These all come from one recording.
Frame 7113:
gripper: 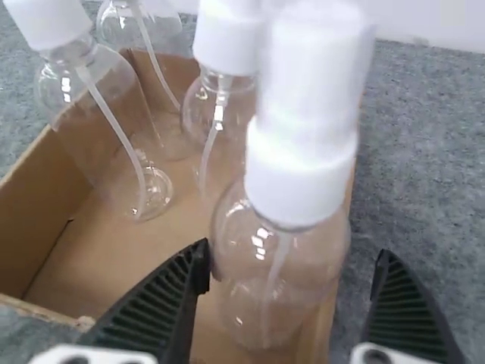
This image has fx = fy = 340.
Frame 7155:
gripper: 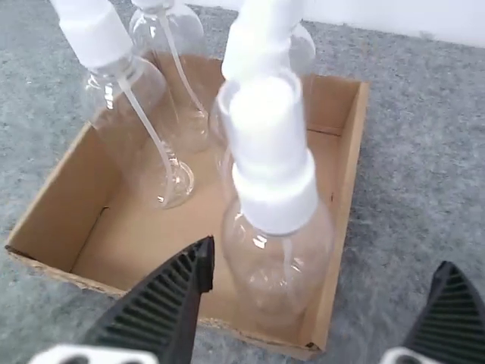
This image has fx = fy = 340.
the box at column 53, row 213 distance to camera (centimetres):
21.7
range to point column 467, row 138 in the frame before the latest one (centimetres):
27.6
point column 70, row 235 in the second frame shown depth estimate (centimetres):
23.4
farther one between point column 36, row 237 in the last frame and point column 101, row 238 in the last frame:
point column 101, row 238 in the last frame
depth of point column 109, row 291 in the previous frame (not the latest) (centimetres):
21.5
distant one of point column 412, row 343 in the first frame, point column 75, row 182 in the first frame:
point column 75, row 182 in the first frame
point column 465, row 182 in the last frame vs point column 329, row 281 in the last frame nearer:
point column 329, row 281 in the last frame
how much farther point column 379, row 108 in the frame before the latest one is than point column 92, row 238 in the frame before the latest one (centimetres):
6.2
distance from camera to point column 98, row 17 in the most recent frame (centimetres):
16.0
